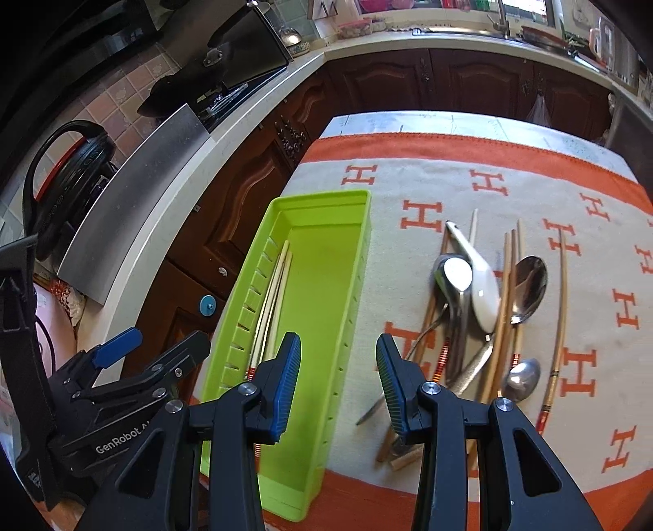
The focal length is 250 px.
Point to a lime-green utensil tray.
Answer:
(355, 253)

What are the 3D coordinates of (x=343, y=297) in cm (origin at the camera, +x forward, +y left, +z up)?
(24.4, -0.5, -1.6)

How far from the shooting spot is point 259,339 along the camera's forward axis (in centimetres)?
24.3

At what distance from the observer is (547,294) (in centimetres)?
18.0

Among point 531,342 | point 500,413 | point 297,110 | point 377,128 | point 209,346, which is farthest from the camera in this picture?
point 297,110

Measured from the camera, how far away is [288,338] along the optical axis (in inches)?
4.47

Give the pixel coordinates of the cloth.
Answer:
[592, 253]

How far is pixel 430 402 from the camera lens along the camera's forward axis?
0.072m

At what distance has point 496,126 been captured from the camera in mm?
316

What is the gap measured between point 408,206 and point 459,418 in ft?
0.833

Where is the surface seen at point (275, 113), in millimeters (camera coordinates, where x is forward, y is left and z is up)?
(475, 145, 388)

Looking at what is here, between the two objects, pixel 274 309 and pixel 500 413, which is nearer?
pixel 500 413

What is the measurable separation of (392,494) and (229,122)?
0.596 meters

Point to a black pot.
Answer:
[69, 184]

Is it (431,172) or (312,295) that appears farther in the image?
(431,172)

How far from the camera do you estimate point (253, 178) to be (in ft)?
1.532

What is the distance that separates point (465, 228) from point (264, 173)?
43.0 centimetres

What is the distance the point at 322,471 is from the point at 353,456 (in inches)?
1.13

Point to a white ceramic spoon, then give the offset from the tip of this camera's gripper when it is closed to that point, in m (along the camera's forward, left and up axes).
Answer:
[482,294], offset (0.049, -0.114, 0.026)

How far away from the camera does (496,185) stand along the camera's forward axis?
0.254 metres

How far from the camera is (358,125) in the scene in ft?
1.345
